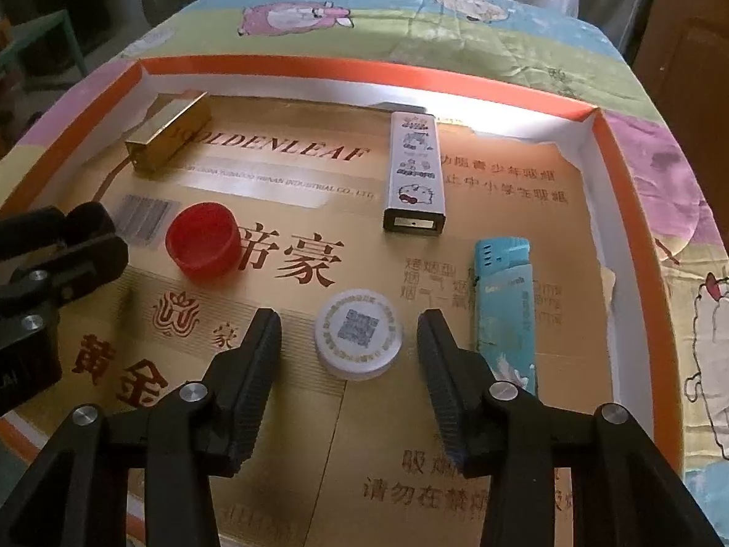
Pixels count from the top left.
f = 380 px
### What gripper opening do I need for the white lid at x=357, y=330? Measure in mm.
28 mm

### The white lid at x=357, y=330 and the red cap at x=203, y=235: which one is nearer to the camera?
the white lid

